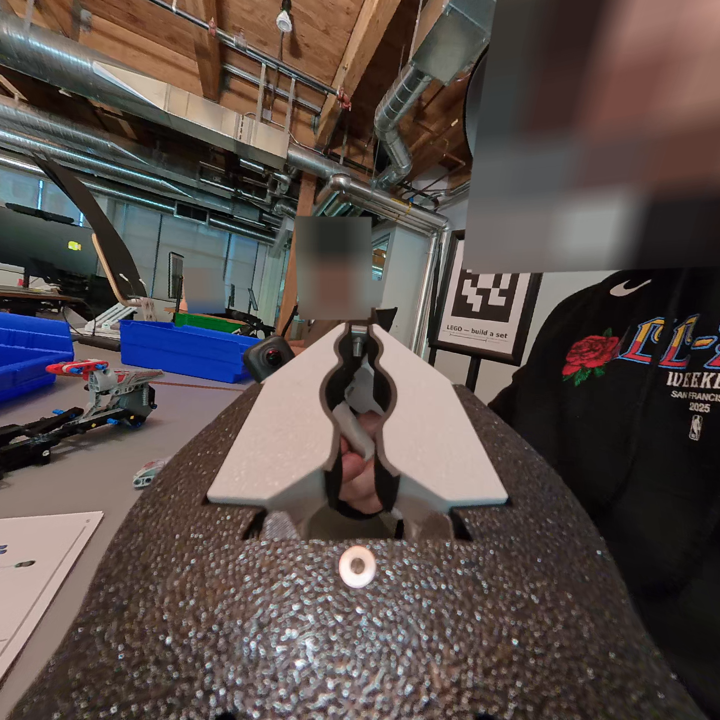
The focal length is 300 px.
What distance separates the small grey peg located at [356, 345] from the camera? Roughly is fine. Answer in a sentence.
It's roughly 13 centimetres from the lens.
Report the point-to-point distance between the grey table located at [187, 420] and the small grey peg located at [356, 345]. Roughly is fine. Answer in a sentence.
I'd say 42 centimetres.
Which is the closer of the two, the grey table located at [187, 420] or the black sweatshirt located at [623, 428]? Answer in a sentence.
The black sweatshirt is the nearer one.
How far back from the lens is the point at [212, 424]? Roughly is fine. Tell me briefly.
About 8 centimetres from the camera.
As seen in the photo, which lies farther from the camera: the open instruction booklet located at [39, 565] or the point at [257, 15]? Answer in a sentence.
The more distant is the point at [257, 15].
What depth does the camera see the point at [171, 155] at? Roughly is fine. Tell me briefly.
Approximately 467 centimetres.
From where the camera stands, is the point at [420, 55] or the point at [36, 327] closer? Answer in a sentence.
The point at [36, 327] is closer to the camera.
